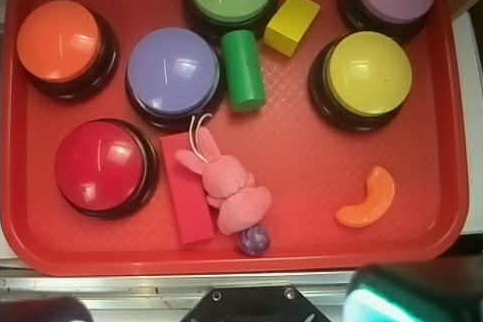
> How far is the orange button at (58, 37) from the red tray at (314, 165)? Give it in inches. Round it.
~9 in
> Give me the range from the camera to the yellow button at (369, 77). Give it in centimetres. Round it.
~26 cm
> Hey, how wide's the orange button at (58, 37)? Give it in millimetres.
~67 mm
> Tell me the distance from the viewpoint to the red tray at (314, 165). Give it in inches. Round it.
~11 in
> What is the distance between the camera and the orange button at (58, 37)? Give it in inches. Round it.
~10 in
